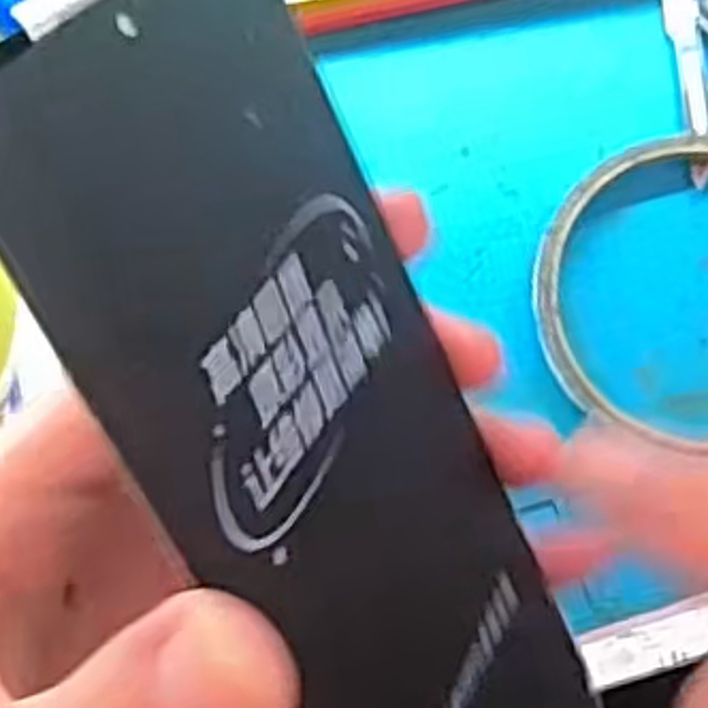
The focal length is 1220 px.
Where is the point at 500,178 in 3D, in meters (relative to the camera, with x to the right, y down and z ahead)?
(0.038, -0.046, 0.321)

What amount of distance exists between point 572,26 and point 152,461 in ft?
0.76

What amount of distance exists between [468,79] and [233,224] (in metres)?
0.19

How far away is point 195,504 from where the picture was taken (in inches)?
5.72

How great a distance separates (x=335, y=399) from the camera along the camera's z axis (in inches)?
6.75

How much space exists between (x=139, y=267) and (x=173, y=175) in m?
0.01

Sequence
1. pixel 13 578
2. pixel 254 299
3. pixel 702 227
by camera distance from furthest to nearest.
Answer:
1. pixel 702 227
2. pixel 13 578
3. pixel 254 299

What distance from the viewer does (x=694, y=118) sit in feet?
1.06

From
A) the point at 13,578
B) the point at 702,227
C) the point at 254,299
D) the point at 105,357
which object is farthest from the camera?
the point at 702,227

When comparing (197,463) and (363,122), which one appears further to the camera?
(363,122)

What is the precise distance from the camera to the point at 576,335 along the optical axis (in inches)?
12.23

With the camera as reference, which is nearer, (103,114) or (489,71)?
(103,114)

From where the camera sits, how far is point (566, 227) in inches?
12.23

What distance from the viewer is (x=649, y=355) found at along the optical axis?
12.29 inches

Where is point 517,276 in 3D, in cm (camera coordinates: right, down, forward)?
(4.1, -2.0, 31.3)

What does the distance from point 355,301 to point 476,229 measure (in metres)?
0.14

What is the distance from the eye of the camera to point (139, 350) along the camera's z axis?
141 mm

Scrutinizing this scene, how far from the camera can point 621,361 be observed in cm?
31.0

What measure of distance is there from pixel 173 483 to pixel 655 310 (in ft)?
0.66

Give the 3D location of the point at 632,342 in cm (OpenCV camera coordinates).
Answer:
(7.1, -0.3, 31.3)

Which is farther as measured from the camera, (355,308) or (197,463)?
(355,308)

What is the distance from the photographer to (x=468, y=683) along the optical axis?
19.2 centimetres
